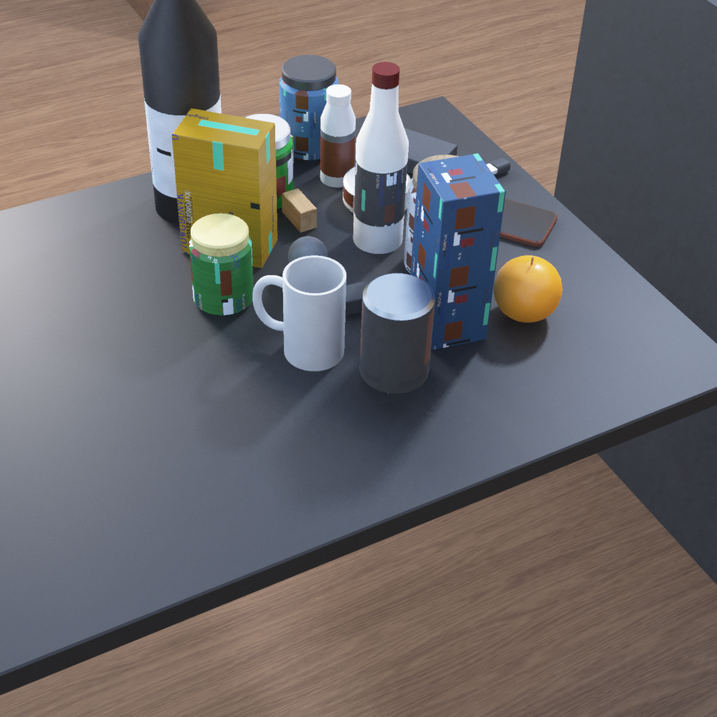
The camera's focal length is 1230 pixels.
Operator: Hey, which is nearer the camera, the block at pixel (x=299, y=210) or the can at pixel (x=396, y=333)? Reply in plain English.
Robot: The nearer one is the can.
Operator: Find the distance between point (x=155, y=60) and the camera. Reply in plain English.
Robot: Around 1.36 metres.
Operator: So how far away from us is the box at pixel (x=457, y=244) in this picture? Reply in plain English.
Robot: 1.25 metres from the camera.
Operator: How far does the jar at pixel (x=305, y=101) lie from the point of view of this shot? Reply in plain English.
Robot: 1.55 metres from the camera.
